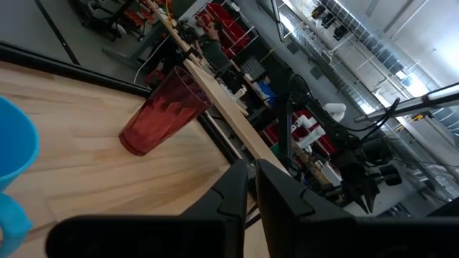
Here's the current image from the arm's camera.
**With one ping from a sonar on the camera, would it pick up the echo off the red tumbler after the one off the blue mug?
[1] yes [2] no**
[1]

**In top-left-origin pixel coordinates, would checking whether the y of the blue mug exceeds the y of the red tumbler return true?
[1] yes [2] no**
[1]

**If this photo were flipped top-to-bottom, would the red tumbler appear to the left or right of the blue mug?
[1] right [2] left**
[1]

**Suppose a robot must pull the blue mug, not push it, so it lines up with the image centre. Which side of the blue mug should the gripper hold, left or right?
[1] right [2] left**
[1]

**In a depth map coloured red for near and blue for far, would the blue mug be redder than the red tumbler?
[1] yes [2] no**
[1]

